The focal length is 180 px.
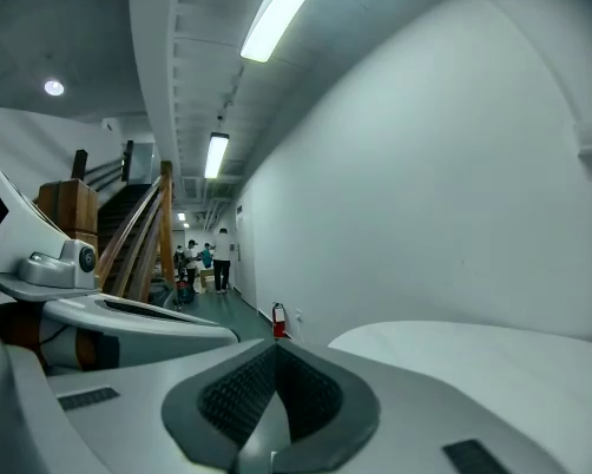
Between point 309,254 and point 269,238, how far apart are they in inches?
31.36

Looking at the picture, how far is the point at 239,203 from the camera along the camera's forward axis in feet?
10.493

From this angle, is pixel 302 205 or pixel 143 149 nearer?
pixel 302 205

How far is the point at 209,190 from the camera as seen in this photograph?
345.5cm

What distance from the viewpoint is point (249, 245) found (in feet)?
8.995

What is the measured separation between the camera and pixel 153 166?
15.113 feet

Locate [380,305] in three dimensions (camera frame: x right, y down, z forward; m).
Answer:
(0.437, 0.345, 0.828)

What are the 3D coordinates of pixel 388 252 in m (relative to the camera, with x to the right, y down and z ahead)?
(0.446, 0.071, 0.808)

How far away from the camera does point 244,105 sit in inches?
64.39

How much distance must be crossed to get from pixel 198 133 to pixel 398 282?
256.1cm

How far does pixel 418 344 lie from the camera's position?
0.395 m

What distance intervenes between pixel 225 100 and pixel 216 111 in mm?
187

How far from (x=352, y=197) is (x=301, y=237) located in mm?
585

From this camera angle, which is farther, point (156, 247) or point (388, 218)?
point (156, 247)

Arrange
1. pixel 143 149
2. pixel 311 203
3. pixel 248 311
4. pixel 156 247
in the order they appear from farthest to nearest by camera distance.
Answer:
pixel 143 149, pixel 248 311, pixel 156 247, pixel 311 203

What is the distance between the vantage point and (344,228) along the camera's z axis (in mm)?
1063

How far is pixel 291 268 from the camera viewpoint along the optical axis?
1609mm

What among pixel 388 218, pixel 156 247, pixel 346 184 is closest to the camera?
pixel 388 218

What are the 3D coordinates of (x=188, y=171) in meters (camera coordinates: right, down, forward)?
(-1.892, -1.203, 2.790)

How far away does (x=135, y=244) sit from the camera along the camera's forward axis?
895 millimetres

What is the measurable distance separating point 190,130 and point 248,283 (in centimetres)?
242.4

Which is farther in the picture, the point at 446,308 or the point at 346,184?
the point at 346,184

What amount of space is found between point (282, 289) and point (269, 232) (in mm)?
667
